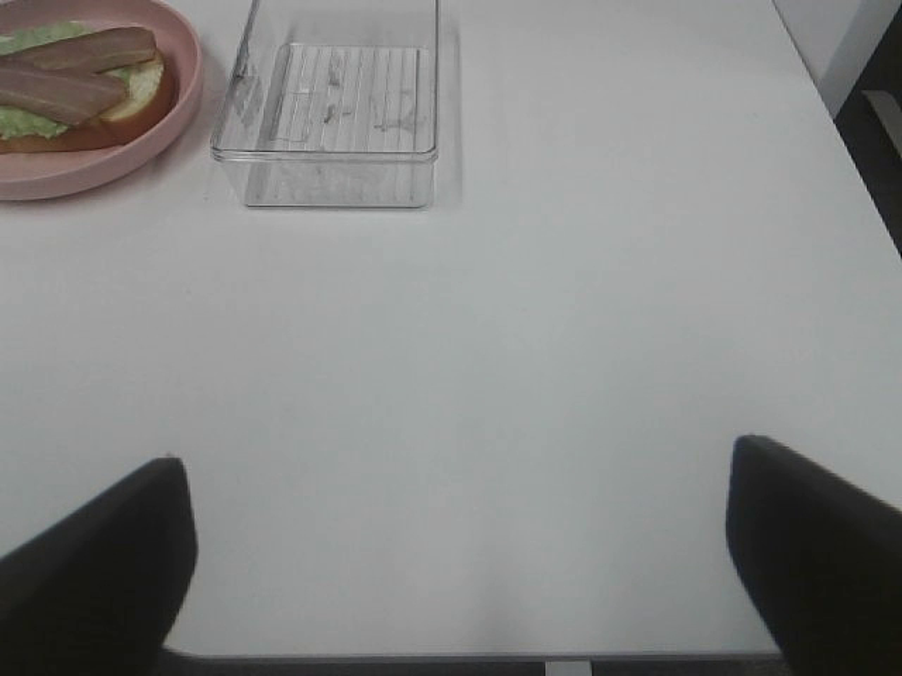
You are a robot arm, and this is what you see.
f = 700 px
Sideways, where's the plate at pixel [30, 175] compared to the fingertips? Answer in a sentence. The off-center distance of the plate at pixel [30, 175] from the gripper centerline is 261 millimeters left.
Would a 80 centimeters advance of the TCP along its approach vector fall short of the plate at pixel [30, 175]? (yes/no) No
